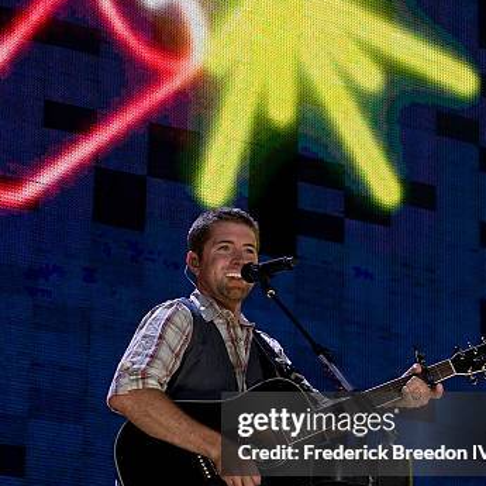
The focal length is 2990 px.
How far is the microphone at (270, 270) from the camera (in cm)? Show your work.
Edge pixels: (240, 275), (294, 264)
Physical span across the view ≈ 12.9 cm
Span in the image = √((294 - 240)² + (275 - 264)²) = 55 px
Distance = focal length × physical span / span in the image = 2990 × 12.9 / 55 = 701.3 cm
